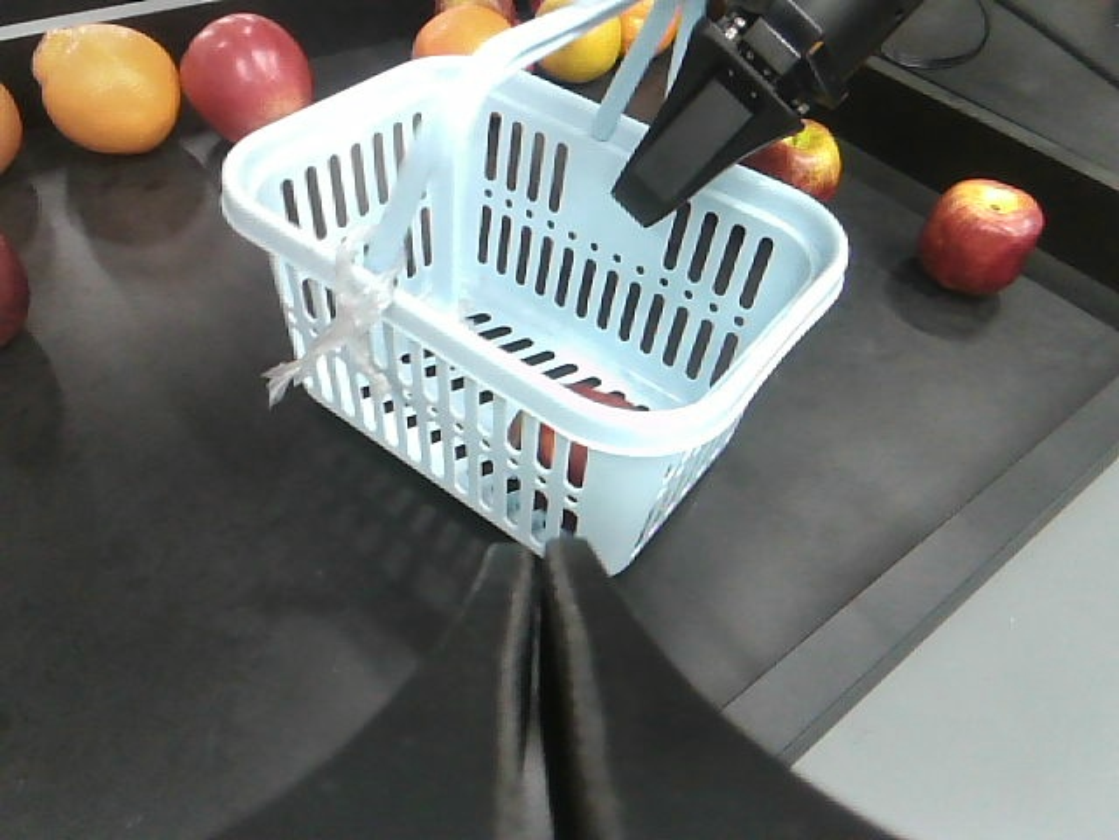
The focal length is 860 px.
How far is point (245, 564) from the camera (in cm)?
43.2
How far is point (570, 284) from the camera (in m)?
0.538
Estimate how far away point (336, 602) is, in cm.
42.2
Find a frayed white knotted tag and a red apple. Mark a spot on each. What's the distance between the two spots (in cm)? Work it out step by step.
Frayed white knotted tag: at (362, 296), depth ≈ 34.9 cm
Red apple: at (981, 231), depth ≈ 58.7 cm
Offset in the image plane ≈ 38.2 cm
Depth offset = 58.7 − 34.9 = 23.8 cm
Total distance = √(offset in the image plane² + depth offset²) = √(38.2² + 23.8²) = 45.0 cm
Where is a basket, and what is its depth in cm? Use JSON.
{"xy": [689, 342], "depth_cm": 50.4}
